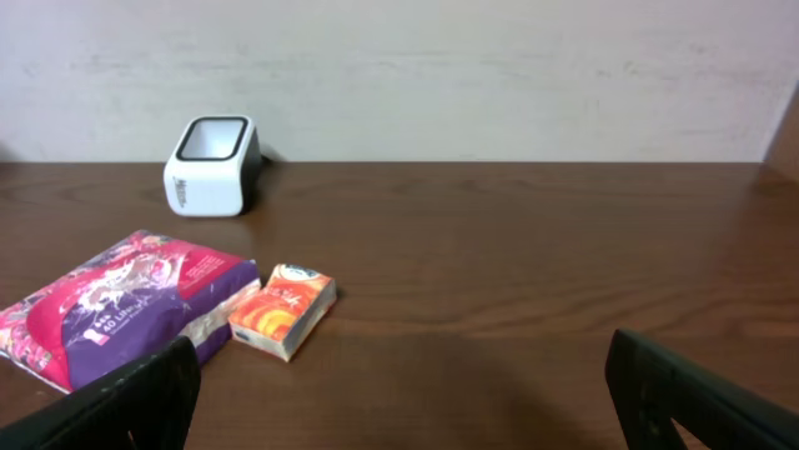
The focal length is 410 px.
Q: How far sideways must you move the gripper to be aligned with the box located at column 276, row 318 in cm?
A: 8.8 cm left.
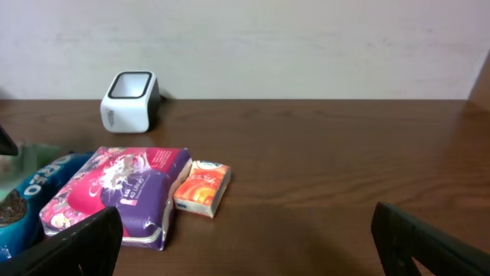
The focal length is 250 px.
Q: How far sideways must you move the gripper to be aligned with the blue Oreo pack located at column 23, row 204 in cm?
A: 23.7 cm left.
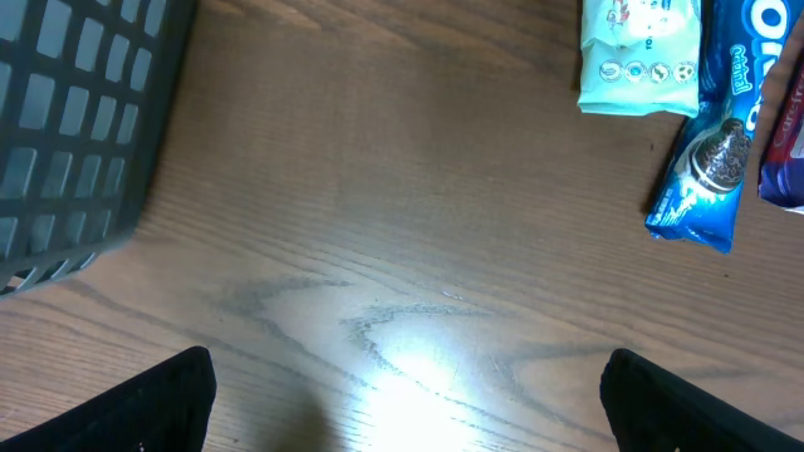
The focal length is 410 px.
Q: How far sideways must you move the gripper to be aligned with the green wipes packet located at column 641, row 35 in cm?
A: 15.2 cm right.
